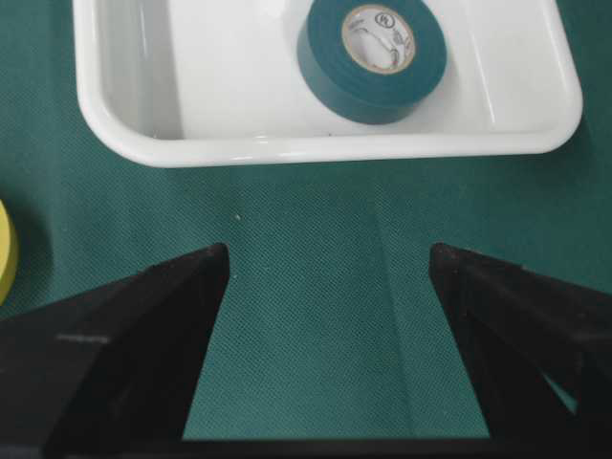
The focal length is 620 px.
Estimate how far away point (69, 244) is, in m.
0.256
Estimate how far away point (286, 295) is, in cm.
27.2
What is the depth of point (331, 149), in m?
0.248
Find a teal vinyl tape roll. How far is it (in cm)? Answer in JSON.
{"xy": [373, 56], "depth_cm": 31.5}
